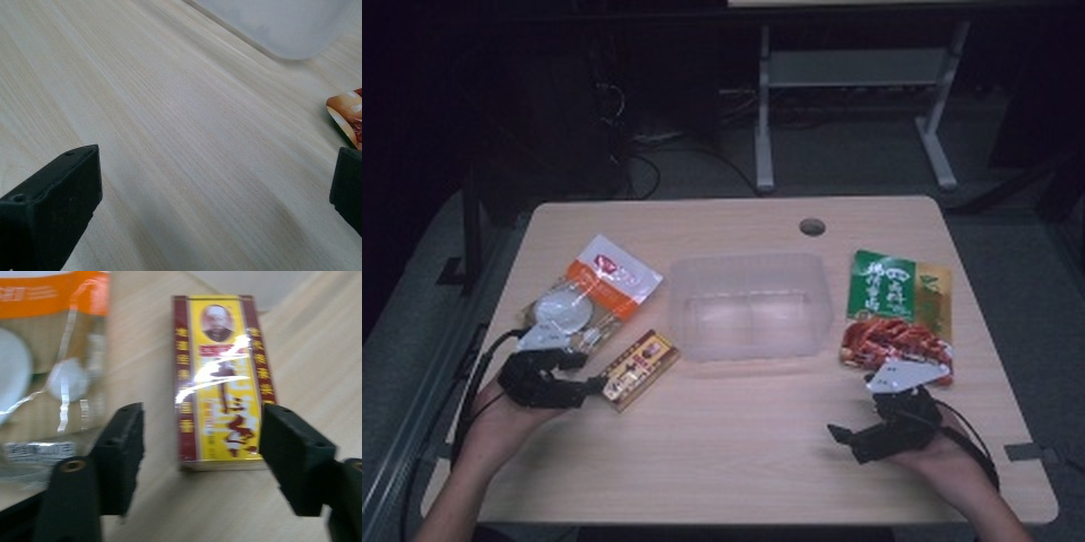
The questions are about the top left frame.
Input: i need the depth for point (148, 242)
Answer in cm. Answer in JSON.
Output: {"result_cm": 11.0}
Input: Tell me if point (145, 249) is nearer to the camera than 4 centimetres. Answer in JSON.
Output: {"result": false}
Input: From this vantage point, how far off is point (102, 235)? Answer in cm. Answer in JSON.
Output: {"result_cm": 11.2}
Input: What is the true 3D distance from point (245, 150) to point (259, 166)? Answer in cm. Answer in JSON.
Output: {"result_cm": 1.1}
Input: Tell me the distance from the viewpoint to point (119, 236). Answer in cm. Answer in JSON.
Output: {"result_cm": 11.2}
